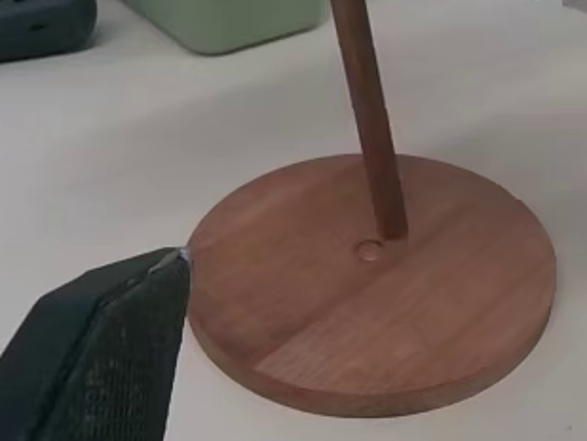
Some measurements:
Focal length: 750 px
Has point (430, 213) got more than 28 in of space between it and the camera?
No.

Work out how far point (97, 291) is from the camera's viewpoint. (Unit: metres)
Around 0.08 m.

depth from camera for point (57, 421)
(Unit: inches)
Around 3 in.

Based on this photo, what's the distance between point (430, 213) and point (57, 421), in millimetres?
Around 237 mm.

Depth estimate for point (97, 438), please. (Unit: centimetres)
Around 7 cm.

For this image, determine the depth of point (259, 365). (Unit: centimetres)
Around 23 cm.

